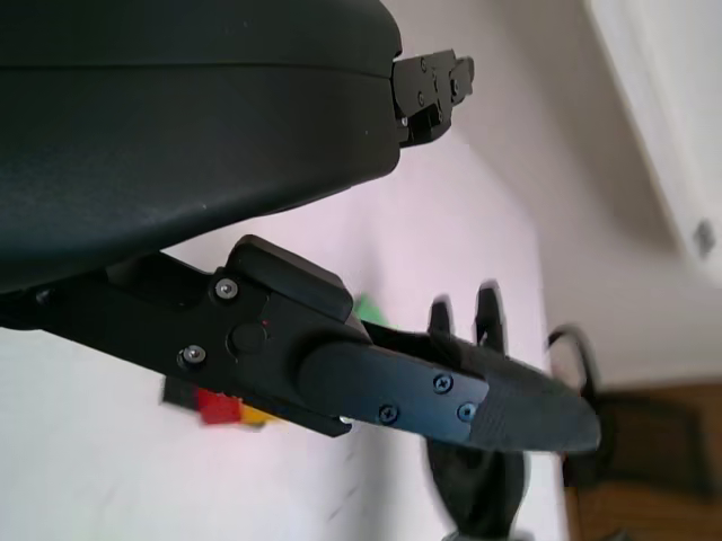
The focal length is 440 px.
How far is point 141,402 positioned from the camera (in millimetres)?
279

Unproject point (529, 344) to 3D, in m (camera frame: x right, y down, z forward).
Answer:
(0.277, 0.127, 0.721)

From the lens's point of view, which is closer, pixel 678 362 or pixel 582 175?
pixel 582 175

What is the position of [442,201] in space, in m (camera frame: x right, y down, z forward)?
(0.112, -0.088, 0.597)

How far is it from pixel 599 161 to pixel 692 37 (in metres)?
0.195

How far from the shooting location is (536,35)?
1.804 feet

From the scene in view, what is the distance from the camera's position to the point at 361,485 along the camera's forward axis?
1.342 feet

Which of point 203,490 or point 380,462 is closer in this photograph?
point 203,490

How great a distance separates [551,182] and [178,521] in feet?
2.305

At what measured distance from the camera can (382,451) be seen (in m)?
0.438

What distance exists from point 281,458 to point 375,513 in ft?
0.420

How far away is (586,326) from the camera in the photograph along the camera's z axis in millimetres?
1103

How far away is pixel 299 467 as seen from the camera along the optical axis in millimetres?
359

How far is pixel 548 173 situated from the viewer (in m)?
0.724

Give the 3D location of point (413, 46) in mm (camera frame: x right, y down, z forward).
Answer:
(72, -295, 590)

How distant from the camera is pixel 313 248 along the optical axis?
16.27 inches

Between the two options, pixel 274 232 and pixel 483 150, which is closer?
pixel 274 232

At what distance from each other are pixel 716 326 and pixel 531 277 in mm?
554

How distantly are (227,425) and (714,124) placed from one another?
73.5cm

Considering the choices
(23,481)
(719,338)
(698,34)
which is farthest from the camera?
(719,338)

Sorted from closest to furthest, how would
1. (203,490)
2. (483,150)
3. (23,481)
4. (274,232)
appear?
(23,481)
(203,490)
(274,232)
(483,150)

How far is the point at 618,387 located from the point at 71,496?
4.901ft

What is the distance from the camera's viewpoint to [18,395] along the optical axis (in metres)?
0.234
